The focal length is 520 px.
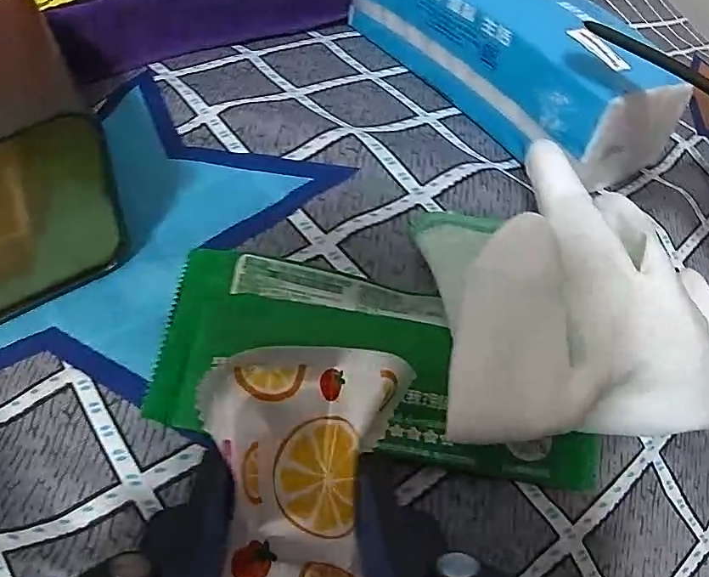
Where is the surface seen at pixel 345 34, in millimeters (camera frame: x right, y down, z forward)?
(-2, -138, 259)

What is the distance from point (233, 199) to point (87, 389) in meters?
0.081

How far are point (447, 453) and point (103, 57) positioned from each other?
8.49 inches

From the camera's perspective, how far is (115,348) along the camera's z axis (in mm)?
136

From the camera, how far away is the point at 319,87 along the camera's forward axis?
0.224m

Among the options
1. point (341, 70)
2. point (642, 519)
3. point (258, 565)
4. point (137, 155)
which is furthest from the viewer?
point (341, 70)

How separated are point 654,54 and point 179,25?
0.199 metres

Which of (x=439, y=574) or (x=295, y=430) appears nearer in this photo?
(x=439, y=574)

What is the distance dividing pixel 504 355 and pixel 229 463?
6.7 centimetres

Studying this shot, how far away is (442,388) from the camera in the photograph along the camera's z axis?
0.443 feet

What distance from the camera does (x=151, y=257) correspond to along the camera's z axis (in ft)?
0.515

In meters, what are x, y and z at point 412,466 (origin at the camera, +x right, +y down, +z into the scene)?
(0.015, 0.045, 0.127)

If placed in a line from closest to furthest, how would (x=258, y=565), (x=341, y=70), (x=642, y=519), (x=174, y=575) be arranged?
(x=174, y=575) → (x=258, y=565) → (x=642, y=519) → (x=341, y=70)

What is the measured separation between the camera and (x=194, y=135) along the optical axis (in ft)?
0.629

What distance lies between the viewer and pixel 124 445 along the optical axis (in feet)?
0.389

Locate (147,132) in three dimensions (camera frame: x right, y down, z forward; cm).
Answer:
(-8.1, -6.4, 19.1)

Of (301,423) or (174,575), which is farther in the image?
(301,423)

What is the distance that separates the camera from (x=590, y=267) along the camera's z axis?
0.419 feet

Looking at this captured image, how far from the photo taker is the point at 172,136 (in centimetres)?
19.0

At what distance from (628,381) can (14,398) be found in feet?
0.536

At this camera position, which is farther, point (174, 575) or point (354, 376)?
point (354, 376)

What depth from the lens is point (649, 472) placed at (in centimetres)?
13.4

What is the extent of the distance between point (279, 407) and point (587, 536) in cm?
9.1
